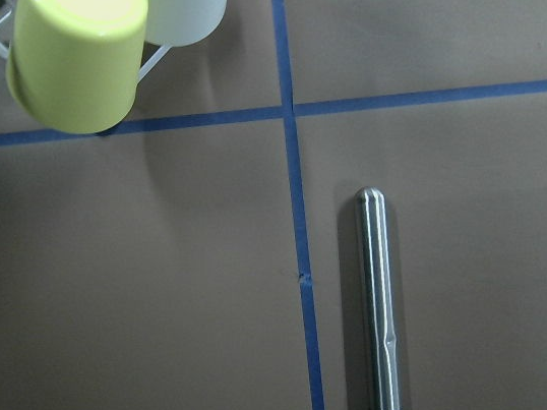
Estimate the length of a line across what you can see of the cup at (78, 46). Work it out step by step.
True span ~ 6.3 cm
Edges: (14, 36), (140, 57)
Span in the image = sqrt((140 - 14)**2 + (57 - 36)**2) = 128 px
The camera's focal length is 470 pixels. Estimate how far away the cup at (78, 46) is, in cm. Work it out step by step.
Depth = focal length * true span / span in the image = 470 * 6.3 / 128 = 23.1 cm
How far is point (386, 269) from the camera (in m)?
0.372
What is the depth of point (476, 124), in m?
0.377
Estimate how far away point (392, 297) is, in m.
0.378
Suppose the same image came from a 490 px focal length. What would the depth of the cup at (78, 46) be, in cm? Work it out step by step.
Depth = focal length * true span / span in the image = 490 * 6.3 / 128 = 24.1 cm
